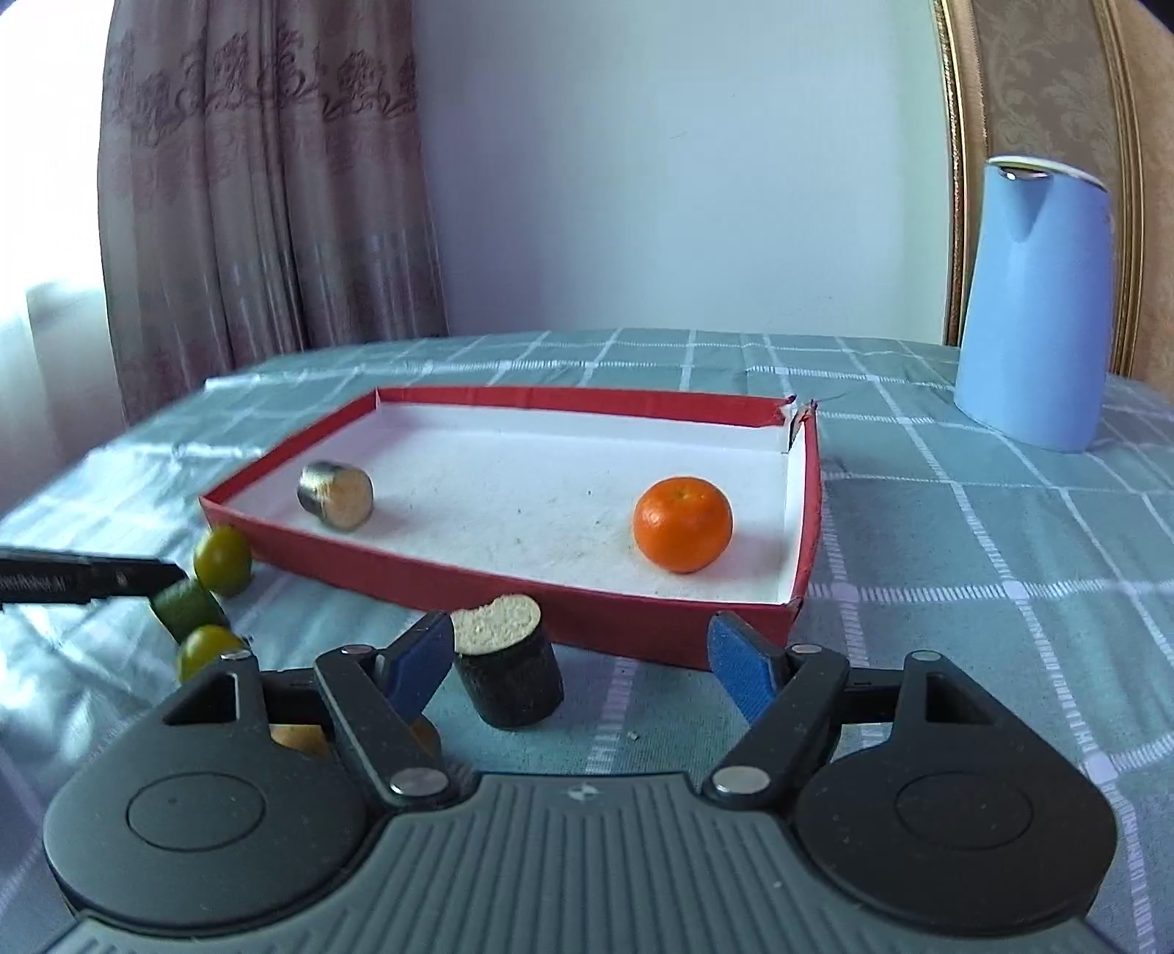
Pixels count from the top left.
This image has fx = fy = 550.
Operator: From the camera's angle, does the blue kettle head right if it's pushed at the orange fruit near (682, 521)? Answer in JSON.
Robot: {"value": "no"}
Operator: A tool is carried from the orange fruit near (682, 521) straight over to the blue kettle. Does it head right or left in the picture? Answer in JSON.
Robot: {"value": "right"}
Operator: Treating the image as a 2D array with row 0 at the bottom, is the orange fruit near (682, 521) in a lower-numbered row than the blue kettle? Answer in JSON.
Robot: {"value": "yes"}
Operator: Sweeping upward from the bottom border of the picture, would the orange fruit near (682, 521) be reached before the blue kettle? Answer in JSON.
Robot: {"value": "yes"}
